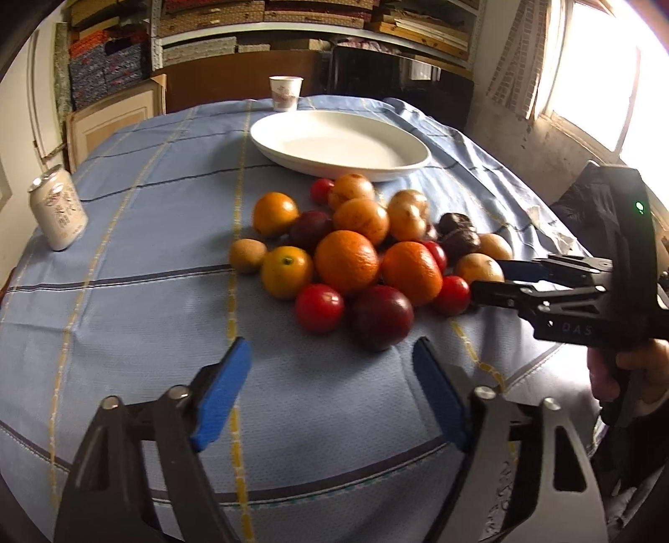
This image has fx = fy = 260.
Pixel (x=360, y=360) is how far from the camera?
approximately 148 mm
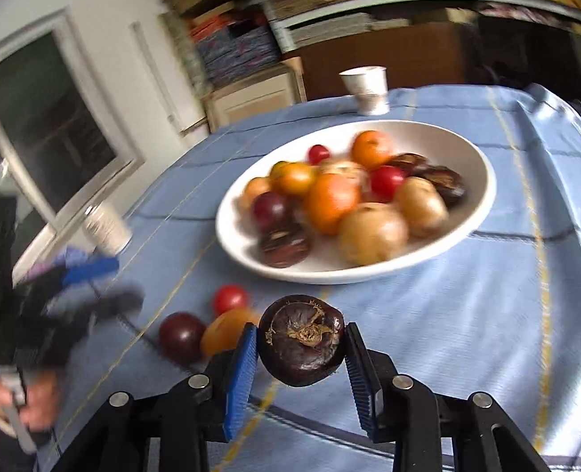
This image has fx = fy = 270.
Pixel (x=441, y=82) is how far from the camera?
approximately 928 mm
